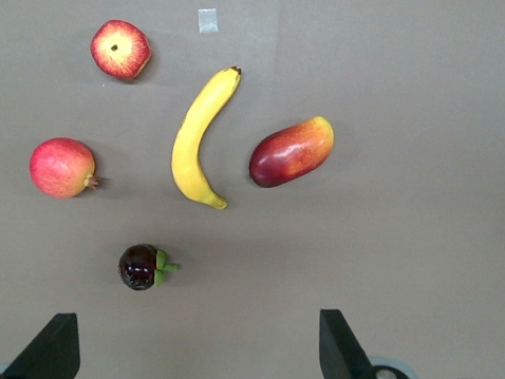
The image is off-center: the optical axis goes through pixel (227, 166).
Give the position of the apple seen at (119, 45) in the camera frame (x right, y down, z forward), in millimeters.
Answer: -125, -140, 476
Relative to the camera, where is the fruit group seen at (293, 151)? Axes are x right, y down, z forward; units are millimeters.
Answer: 81, -18, 506
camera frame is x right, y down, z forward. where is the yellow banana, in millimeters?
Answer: -14, -91, 513
